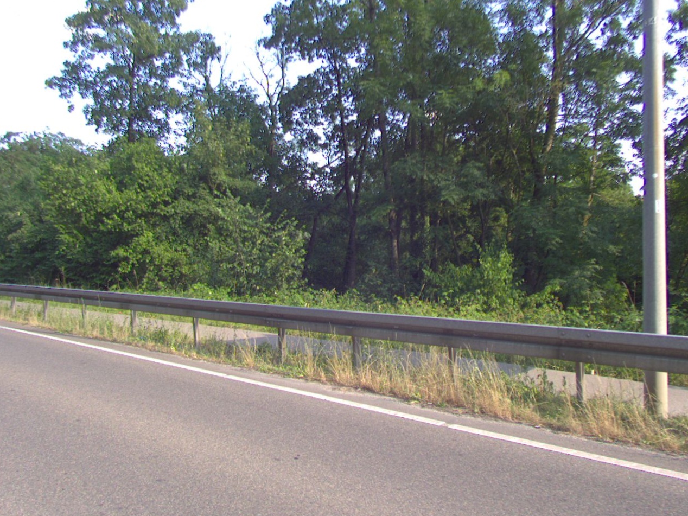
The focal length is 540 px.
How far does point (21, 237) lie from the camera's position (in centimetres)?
2325

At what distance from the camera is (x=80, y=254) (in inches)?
748

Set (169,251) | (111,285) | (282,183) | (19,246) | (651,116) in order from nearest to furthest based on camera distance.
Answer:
(651,116) < (169,251) < (111,285) < (19,246) < (282,183)

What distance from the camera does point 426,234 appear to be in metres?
21.2

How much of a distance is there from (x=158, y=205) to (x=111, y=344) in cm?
952

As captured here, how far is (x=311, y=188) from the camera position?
27.7 metres

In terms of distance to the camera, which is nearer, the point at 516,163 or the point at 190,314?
the point at 190,314

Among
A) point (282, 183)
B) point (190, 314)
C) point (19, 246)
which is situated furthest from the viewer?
point (282, 183)

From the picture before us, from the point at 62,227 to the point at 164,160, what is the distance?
274 inches

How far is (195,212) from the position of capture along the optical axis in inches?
704

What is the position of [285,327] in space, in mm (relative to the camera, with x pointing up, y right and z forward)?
(-921, -815, 7383)

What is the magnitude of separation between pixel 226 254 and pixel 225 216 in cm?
153

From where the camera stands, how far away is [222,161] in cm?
1823

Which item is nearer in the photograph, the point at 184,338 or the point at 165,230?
the point at 184,338

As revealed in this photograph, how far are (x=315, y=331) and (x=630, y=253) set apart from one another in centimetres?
1135

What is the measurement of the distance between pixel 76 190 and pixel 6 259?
31.2 feet

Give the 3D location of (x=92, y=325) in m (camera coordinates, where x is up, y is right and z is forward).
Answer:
(-1.22, -4.70, 9.89)

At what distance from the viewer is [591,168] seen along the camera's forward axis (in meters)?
17.7

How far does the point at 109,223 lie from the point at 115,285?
3.38m

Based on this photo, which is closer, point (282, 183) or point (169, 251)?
point (169, 251)

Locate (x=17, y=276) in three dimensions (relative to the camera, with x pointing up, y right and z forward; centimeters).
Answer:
(-88, -1560, 2507)

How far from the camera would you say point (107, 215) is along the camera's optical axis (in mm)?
18922

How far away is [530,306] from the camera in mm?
14038
